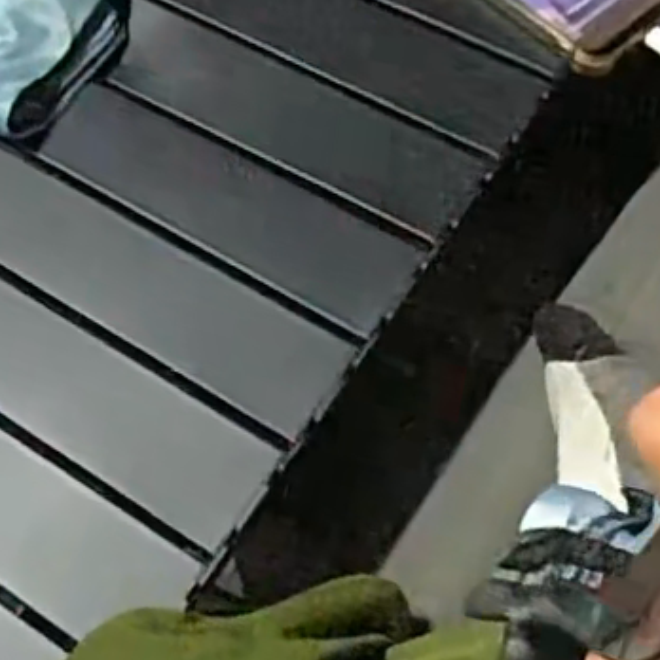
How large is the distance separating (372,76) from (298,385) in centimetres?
17.5

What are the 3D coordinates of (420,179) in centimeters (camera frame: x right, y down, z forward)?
(4.3, -7.2, 51.1)

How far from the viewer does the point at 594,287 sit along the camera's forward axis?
1.806 feet

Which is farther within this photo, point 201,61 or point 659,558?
point 201,61

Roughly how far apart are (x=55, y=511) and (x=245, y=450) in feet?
0.28

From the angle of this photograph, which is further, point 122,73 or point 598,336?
point 122,73

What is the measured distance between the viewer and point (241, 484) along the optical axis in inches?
17.54

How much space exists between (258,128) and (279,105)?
1.7cm

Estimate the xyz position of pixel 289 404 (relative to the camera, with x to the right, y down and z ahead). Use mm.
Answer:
(-18, 33, 461)

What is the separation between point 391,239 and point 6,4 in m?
0.23

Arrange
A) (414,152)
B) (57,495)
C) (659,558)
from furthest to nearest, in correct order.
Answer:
(414,152) → (57,495) → (659,558)

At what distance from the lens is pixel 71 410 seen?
1.516 ft

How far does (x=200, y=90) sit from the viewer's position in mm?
539

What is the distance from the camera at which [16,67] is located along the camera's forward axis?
52.1cm

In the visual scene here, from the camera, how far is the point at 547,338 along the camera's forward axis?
47.6 centimetres

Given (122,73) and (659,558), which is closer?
(659,558)

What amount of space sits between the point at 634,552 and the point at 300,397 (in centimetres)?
26.9

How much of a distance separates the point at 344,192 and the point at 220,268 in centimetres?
7.0

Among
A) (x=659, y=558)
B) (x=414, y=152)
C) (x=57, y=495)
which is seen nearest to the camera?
(x=659, y=558)

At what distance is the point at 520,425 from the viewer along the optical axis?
1.708 feet

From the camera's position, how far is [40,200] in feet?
1.66

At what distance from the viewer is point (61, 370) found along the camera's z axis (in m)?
0.47

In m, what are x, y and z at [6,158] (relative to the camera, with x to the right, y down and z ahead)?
(-0.161, -0.086, 0.515)
